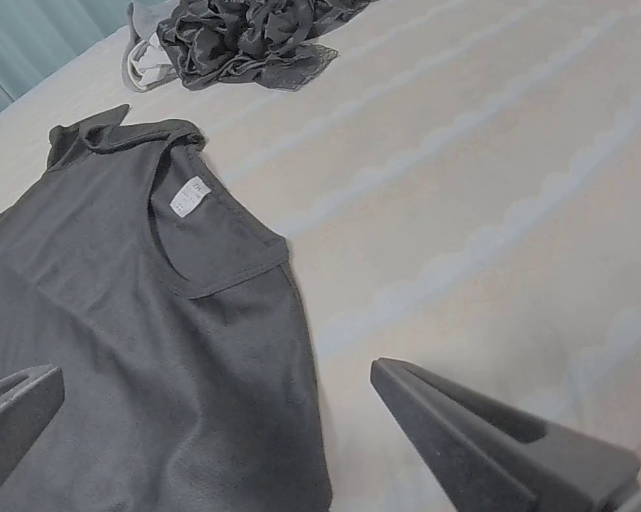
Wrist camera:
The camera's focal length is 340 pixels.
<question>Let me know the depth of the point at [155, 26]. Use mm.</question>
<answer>365 millimeters.</answer>
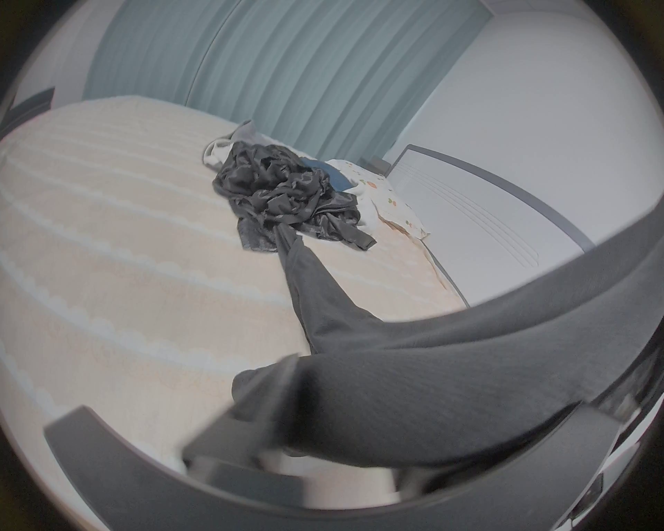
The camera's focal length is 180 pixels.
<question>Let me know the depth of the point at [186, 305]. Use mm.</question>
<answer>129 millimeters.</answer>
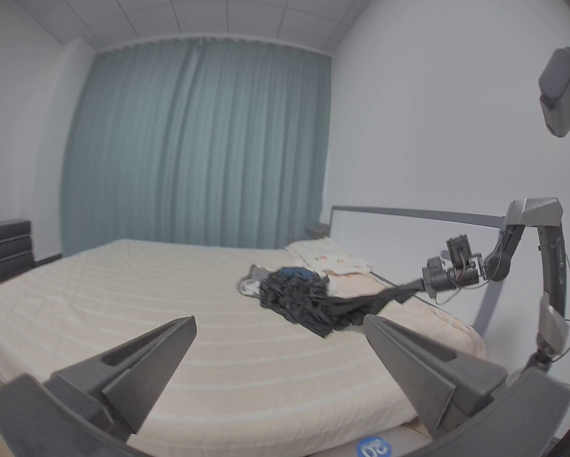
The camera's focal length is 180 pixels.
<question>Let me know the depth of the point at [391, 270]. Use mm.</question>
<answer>969 millimeters.</answer>
